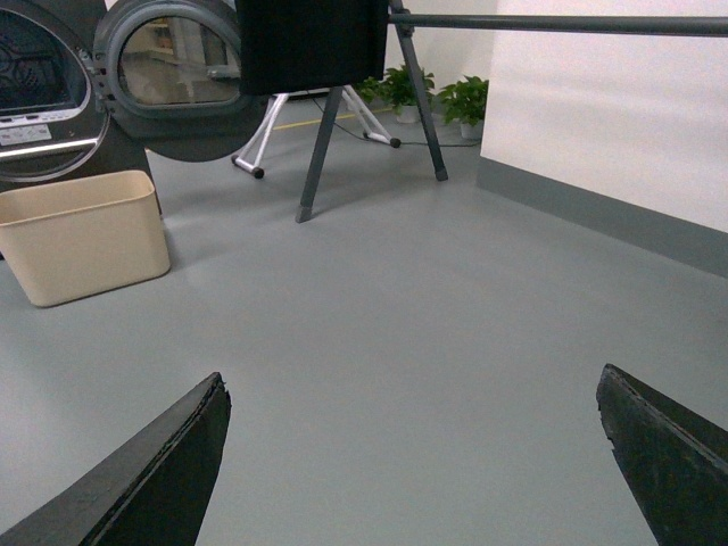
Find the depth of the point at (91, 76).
The camera is 1153 mm from the point at (91, 76).

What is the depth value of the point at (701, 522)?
73 mm.

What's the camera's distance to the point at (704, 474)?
About 71 mm from the camera.

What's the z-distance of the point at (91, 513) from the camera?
Around 62 mm.

